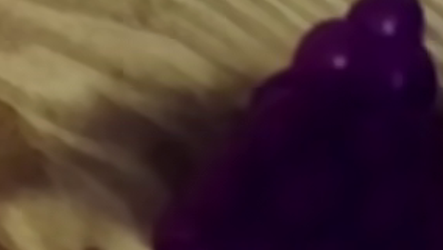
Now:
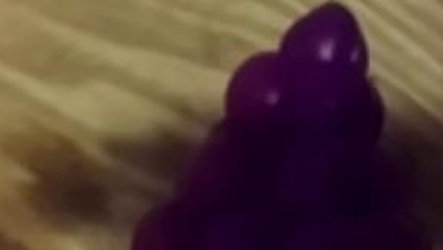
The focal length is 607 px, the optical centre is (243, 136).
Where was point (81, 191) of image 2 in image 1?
[21, 156]
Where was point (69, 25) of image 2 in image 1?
out of view
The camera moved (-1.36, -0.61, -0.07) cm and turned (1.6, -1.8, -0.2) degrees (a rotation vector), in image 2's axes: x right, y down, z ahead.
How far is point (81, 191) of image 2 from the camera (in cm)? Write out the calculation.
Same point in image 1: (21, 156)
Lens distortion: too large to triangulate
Estimated depth ≈ 18.2 cm
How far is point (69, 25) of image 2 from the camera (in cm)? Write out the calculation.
Same point in image 1: out of view, so can't triangulate
Estimated depth ≈ 17.5 cm
